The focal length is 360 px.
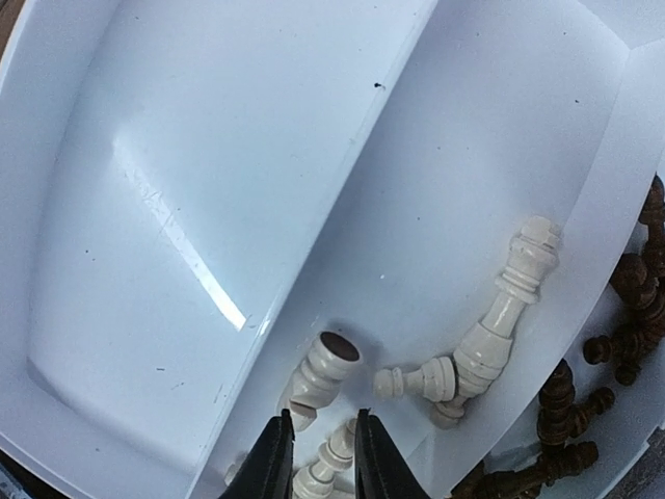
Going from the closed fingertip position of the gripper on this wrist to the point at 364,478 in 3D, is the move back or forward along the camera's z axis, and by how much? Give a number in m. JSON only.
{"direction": "back", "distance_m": 0.019}

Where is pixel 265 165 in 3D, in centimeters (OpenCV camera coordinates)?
(-1.8, -2.6, 10.6)

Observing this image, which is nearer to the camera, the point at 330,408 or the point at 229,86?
the point at 229,86

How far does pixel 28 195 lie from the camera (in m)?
0.097

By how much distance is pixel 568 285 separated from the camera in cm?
9.5

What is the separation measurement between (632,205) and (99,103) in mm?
177

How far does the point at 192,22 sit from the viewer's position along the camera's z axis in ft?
0.311

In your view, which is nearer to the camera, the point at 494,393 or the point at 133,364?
the point at 494,393

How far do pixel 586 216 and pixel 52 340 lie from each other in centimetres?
21.8

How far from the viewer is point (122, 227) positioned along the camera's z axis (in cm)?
11.1

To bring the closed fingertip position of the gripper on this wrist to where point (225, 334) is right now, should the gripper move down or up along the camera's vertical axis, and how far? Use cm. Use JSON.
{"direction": "up", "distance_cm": 2.3}

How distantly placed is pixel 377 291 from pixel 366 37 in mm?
81

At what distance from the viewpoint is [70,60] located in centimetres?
8.6

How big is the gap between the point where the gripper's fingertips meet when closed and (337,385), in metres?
0.019

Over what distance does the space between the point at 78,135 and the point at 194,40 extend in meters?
0.054

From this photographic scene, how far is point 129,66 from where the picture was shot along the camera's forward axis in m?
0.098

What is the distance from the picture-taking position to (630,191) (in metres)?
0.080

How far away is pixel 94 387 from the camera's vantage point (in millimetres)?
129

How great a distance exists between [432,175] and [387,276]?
3.5 centimetres

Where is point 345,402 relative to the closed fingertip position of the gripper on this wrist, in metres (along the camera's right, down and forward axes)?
(0.008, 0.005, 0.031)

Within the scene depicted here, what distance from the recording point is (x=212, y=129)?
0.103 meters

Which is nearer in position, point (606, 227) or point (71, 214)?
point (606, 227)

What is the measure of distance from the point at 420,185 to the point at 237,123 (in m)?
0.060

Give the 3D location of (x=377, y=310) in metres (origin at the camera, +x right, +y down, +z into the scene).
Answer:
(0.018, 0.020, 0.116)

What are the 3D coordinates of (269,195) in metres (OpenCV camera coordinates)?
(-0.016, -0.017, 0.108)
